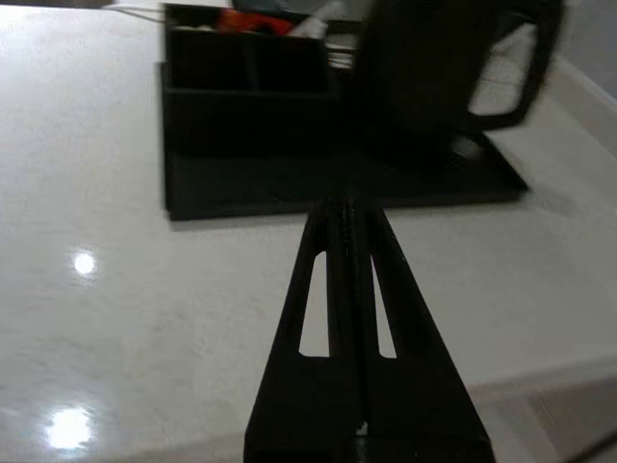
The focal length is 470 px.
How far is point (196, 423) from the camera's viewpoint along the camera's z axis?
0.914ft

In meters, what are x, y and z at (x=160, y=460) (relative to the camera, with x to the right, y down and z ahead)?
(-0.084, 0.129, 0.262)

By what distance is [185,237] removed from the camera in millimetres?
380

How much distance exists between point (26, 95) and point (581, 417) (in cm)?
84.2

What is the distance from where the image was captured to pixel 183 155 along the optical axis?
1.399 feet

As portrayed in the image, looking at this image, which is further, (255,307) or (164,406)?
(255,307)

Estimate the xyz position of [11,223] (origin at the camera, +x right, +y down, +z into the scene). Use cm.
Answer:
(-23.6, -0.6, 36.6)

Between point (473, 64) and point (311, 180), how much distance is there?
17.4 centimetres

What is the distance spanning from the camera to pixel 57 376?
28.7 cm

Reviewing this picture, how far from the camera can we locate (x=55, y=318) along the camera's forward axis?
31.4 cm

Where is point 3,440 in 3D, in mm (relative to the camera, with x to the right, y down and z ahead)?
(-170, 116, 257)

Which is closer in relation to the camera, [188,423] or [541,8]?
[188,423]

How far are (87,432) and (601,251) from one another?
0.450 meters

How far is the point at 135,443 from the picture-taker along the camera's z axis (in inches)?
10.48

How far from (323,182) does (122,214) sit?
0.181 metres

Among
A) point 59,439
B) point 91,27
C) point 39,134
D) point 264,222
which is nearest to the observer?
point 59,439

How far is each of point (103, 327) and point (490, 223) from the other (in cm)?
34.6

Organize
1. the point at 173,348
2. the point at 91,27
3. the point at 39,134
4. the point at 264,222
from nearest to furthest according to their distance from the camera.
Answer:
the point at 173,348
the point at 264,222
the point at 39,134
the point at 91,27

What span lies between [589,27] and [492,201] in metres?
0.315

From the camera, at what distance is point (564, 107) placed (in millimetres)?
638

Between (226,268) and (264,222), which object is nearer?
(226,268)

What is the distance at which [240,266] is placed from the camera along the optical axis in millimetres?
368

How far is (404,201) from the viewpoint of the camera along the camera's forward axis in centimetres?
43.9
